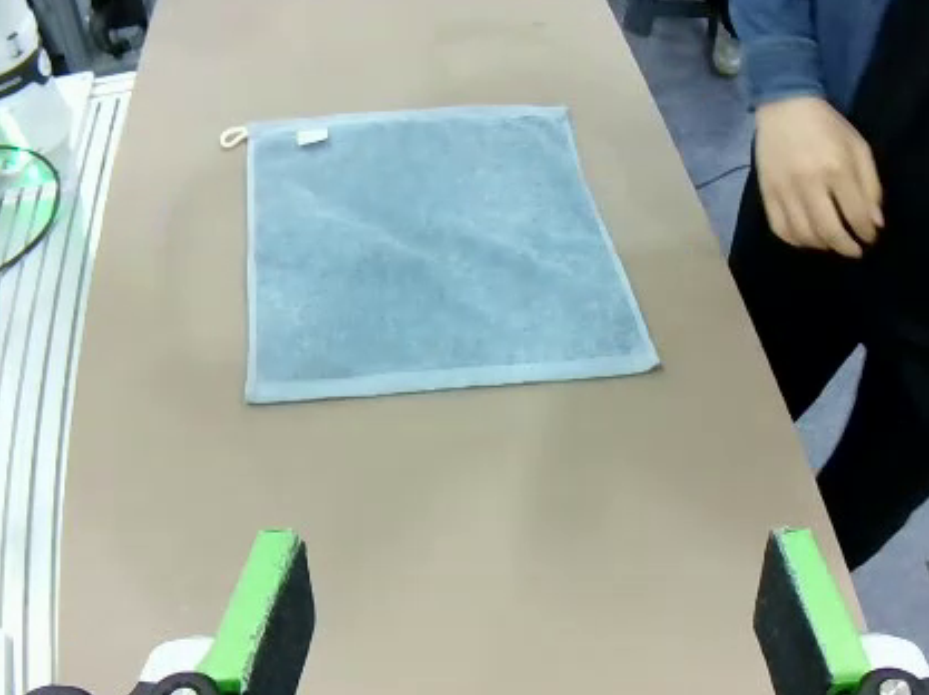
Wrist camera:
<question>Quick check: the light blue towel wider than 15 cm?
a: Yes b: No</question>
<answer>a</answer>
<question>Find the distance between the light blue towel and the camera.
a: 72.7 cm b: 131.6 cm</question>
<answer>a</answer>
